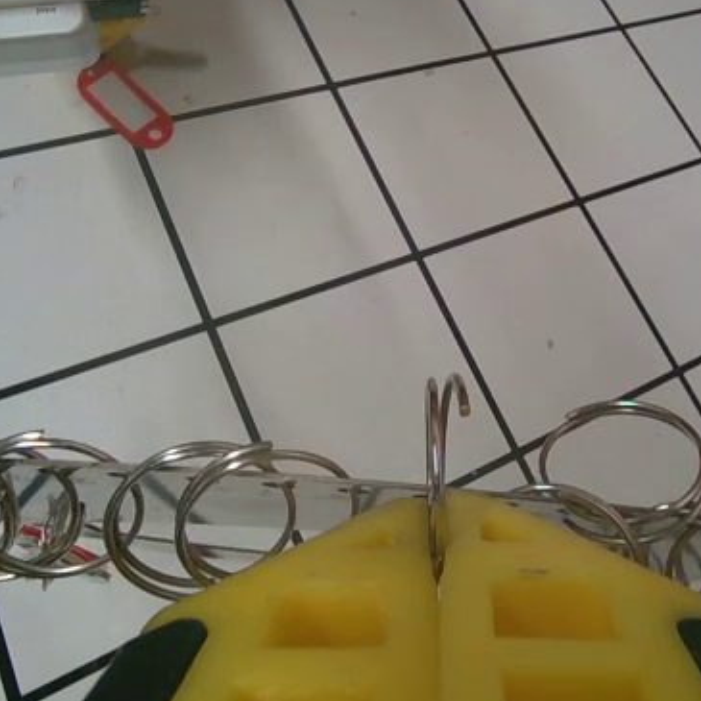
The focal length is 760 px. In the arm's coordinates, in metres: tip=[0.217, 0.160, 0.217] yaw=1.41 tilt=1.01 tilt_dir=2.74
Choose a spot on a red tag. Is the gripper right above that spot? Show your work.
Red tag: pixel (146, 137)
Spot straight below the gripper: (234, 632)
Error right in the picture ~ -0.059 m
Error up in the picture ~ 0.197 m
Picture right, in the arm's axes = (cos(yaw), sin(yaw)) = (cos(1.41), sin(1.41)) = (0.160, 0.987)
Picture up, in the arm's axes = (-sin(yaw), cos(yaw)) = (-0.987, 0.160)
Move = error right * picture right + error up * picture up = -0.059 * (0.160, 0.987) + 0.197 * (-0.987, 0.160) = (-0.204, -0.027) m
New position = tip + move = (0.217, 0.160) + (-0.204, -0.027) = (0.013, 0.133) m
Length of the move = sqrt((-0.204)**2 + (-0.027)**2) = 0.206 m
Lined up (within 0.02 m)? 0.206 >= 0.02, so no
